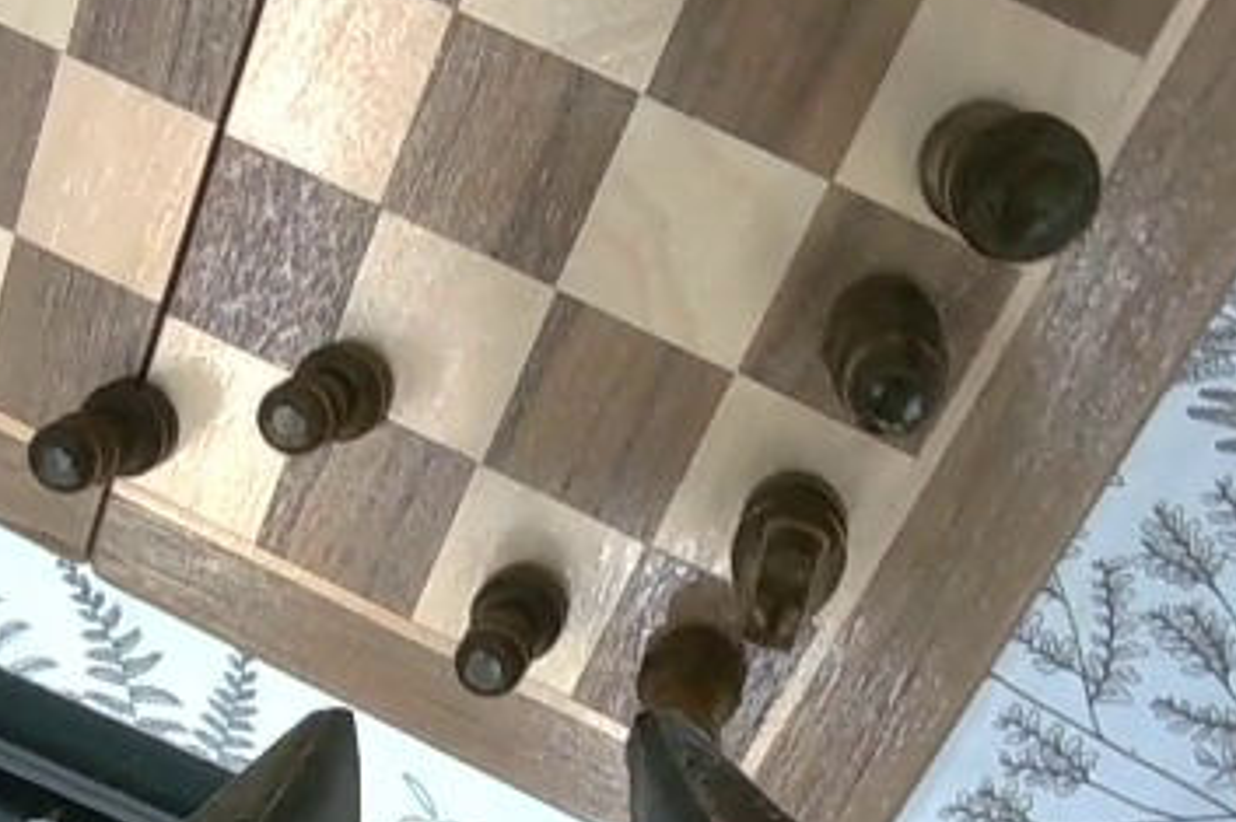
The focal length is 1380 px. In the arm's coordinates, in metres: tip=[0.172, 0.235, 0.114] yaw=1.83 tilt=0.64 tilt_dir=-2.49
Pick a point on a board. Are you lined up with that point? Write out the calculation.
Board: at (530, 68)
Spot straight below the gripper: (620, 561)
Error right in the picture ≈ -0.014 m
Error up in the picture ≈ 0.075 m
Picture right, in the arm's axes = (cos(yaw), sin(yaw)) = (cos(1.83), sin(1.83)) = (-0.256, 0.967)
Picture up, in the arm's axes = (-sin(yaw), cos(yaw)) = (-0.967, -0.256)
Move = error right × picture right + error up × picture up = -0.014 × (-0.256, 0.967) + 0.075 × (-0.967, -0.256) = (-0.069, -0.033) m
New position = tip + move = (0.172, 0.235) + (-0.069, -0.033) = (0.103, 0.202) m
Distance to move = √((-0.069)² + (-0.033)²) = 0.076 m
Lined up (within 0.02 m)? 0.076 ≥ 0.02, so no
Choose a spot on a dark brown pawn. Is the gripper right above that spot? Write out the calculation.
Dark brown pawn: at (334, 400)
Spot straight below the gripper: (620, 561)
Error right in the picture ≈ -0.039 m
Error up in the picture ≈ 0.028 m
Picture right, in the arm's axes = (cos(yaw), sin(yaw)) = (cos(1.83), sin(1.83)) = (-0.256, 0.967)
Picture up, in the arm's axes = (-sin(yaw), cos(yaw)) = (-0.967, -0.256)
Move = error right × picture right + error up × picture up = -0.039 × (-0.256, 0.967) + 0.028 × (-0.967, -0.256) = (-0.017, -0.045) m
New position = tip + move = (0.172, 0.235) + (-0.017, -0.045) = (0.155, 0.190) m
Distance to move = √((-0.017)² + (-0.045)²) = 0.048 m
Lined up (within 0.02 m)? 0.048 ≥ 0.02, so no
